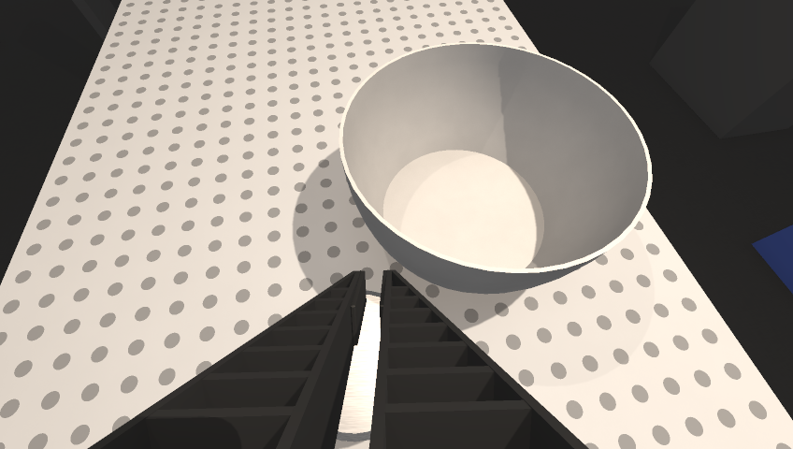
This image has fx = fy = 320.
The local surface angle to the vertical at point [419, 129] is 21 deg.
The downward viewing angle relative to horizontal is 60 deg.
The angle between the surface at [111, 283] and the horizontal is 0 deg.
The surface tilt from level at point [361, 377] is 0 deg.
